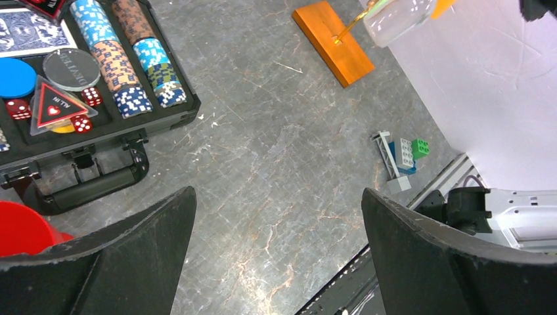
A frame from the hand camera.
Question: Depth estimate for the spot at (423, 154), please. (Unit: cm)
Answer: I'd estimate 63.3 centimeters.

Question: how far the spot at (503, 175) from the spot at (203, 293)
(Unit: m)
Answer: ~0.804 meters

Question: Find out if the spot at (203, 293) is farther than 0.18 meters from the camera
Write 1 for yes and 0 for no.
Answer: 1

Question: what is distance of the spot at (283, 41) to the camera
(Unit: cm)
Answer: About 62.1 centimeters from the camera.

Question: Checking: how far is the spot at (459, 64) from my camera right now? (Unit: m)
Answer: Somewhere near 0.730 meters.

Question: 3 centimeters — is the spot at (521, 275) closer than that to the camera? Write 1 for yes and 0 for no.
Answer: 0

